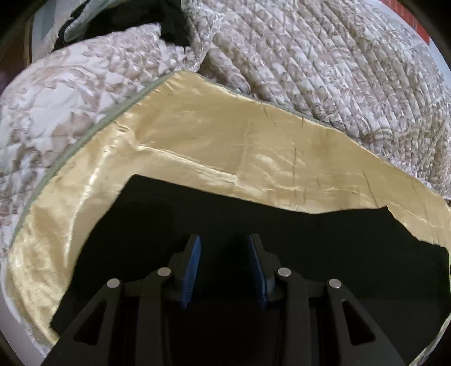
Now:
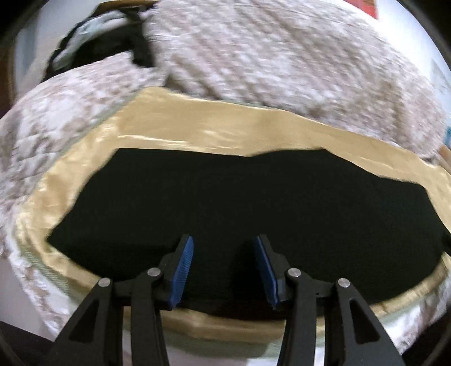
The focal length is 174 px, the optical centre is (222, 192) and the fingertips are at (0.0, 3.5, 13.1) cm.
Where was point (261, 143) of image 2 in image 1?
[323, 186]
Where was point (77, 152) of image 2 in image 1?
[75, 171]
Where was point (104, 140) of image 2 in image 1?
[114, 154]
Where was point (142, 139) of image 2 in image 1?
[170, 159]
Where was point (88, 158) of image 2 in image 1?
[90, 184]
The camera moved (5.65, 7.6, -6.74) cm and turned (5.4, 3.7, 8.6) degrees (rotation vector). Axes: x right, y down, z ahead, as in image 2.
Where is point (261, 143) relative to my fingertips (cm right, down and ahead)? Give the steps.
Same point in image 1: (323, 186)
Lens distortion: too large to triangulate
Depth ≈ 28.8 cm
Right of the camera ≈ 6.6 cm
Down from the camera ≈ -8.6 cm
Offset = (right, down, depth) - fingertips = (6.6, -8.6, 28.8) - (0.0, 3.5, 13.1) = (6.6, -12.1, 15.7) cm
Between the fingers? no
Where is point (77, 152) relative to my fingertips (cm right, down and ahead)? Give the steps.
Same point in image 1: (75, 171)
Lens distortion: too large to triangulate
Depth ≈ 19.2 cm
Right of the camera ≈ -22.6 cm
Down from the camera ≈ -6.2 cm
Offset = (right, down, depth) - fingertips = (-22.6, -6.2, 19.2) - (0.0, 3.5, 13.1) = (-22.6, -9.7, 6.1) cm
Between the fingers? no
